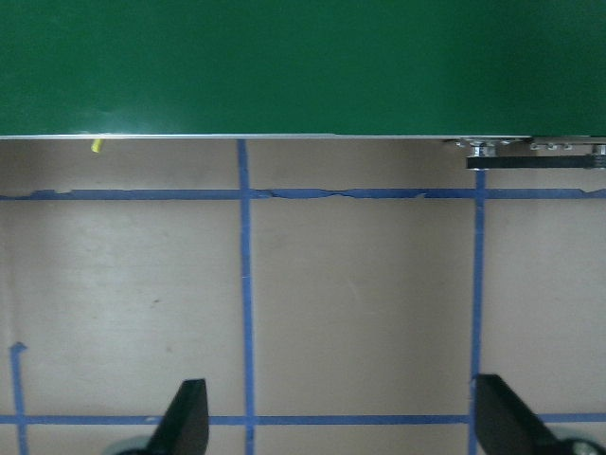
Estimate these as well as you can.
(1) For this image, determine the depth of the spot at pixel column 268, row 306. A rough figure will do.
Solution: approximately 0.45 m
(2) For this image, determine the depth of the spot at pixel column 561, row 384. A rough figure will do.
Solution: approximately 0.47 m
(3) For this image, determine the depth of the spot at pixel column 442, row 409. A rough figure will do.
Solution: approximately 0.47 m
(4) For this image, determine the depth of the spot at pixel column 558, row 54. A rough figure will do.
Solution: approximately 0.36 m
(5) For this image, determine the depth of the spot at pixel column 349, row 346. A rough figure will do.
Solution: approximately 0.46 m
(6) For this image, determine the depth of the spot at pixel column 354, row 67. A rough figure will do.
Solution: approximately 0.36 m
